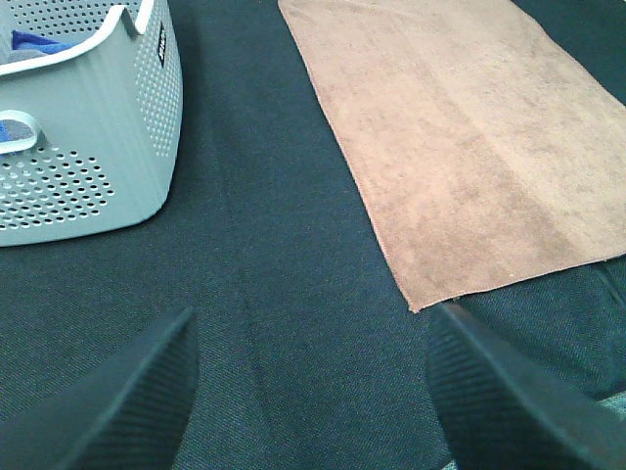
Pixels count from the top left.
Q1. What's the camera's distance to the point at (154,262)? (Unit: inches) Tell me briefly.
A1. In camera coordinates, the point at (154,262) has a depth of 16.9 in.

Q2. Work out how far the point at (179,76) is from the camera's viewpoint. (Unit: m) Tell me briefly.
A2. Relative to the camera, the point at (179,76) sits at a depth of 0.562 m.

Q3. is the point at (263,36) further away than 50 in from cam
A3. nope

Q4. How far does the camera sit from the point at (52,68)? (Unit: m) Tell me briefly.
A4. The estimated depth of the point at (52,68) from the camera is 0.313 m.

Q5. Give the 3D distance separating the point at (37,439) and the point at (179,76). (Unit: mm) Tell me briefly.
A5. From the point at (37,439) to the point at (179,76) it is 544 mm.

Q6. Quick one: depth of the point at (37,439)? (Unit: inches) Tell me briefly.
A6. The depth of the point at (37,439) is 2.6 in.

